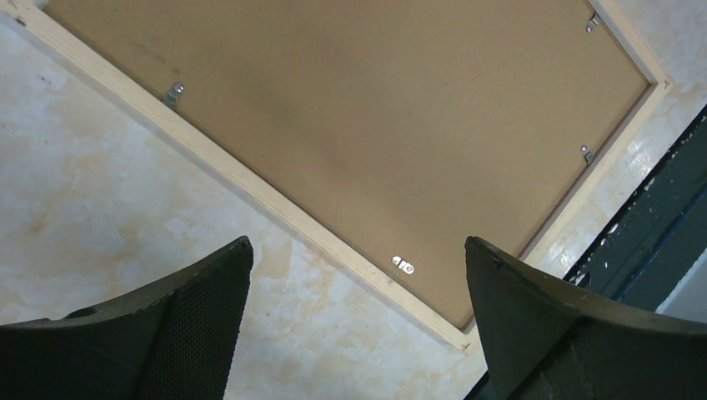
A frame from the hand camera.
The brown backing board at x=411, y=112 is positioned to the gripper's right.
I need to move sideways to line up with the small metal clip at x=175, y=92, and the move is 13.3 centimeters left.
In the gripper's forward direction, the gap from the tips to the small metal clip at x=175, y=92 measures 14.5 centimeters.
